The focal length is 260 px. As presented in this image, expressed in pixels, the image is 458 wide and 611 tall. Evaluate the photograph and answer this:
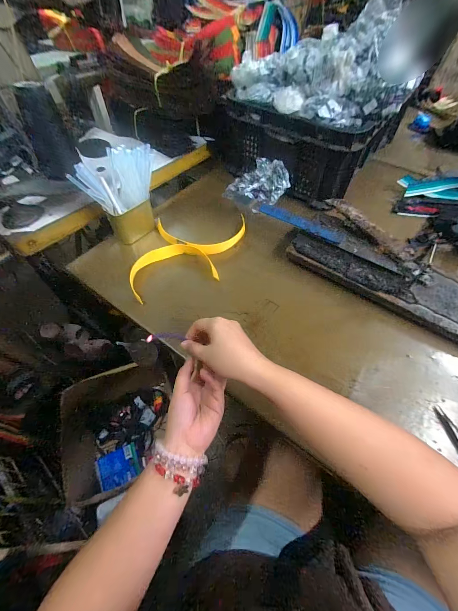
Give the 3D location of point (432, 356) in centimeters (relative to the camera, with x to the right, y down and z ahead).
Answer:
(35.0, 8.8, 44.0)

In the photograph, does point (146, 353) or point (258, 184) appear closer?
point (258, 184)

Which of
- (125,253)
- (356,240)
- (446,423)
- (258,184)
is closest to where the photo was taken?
(446,423)

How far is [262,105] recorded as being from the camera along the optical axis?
61.5cm

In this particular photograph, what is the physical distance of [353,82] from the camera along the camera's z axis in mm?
585

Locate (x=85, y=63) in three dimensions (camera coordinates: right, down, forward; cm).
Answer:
(-46.3, -77.8, 83.2)

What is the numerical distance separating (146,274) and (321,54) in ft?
1.955

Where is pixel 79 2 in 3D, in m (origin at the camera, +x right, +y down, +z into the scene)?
(-0.413, -0.836, 0.715)

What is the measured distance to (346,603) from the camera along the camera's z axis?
305 millimetres

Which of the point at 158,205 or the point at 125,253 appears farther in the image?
the point at 158,205

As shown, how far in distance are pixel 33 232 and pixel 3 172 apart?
0.969 ft

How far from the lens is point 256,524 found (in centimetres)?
39.2

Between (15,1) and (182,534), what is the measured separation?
1148 mm

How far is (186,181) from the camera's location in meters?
0.802

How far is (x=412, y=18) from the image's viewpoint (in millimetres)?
1284

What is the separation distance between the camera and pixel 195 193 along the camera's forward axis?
0.783 m

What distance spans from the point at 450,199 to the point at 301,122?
0.459 m

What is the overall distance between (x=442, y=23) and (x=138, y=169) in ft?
5.776

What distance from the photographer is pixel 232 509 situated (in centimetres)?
40.5

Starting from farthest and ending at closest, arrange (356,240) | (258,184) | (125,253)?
(258,184) → (125,253) → (356,240)

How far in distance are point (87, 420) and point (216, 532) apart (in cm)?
78.9

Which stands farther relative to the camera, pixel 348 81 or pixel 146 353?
pixel 146 353

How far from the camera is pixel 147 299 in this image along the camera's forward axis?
0.558 metres
